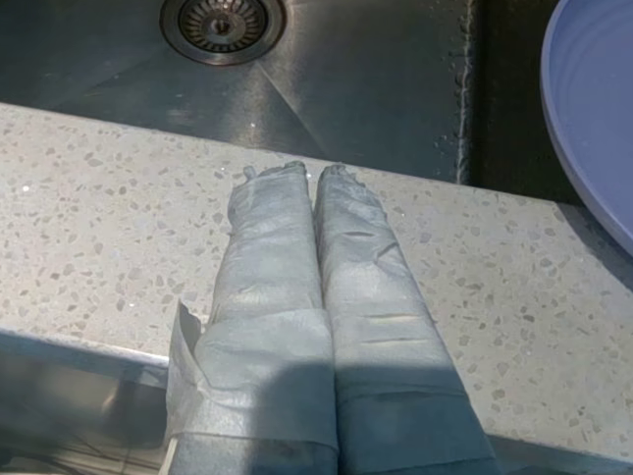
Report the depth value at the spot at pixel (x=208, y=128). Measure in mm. Roughly 550 mm.
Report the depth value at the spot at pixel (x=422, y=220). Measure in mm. Roughly 269 mm.
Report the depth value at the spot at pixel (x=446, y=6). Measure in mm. Roughly 627 mm.
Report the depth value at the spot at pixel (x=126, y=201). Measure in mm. Roughly 255 mm.
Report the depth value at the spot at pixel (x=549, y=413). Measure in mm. Roughly 236 mm.
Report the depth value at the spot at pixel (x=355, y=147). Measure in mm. Roughly 554 mm.
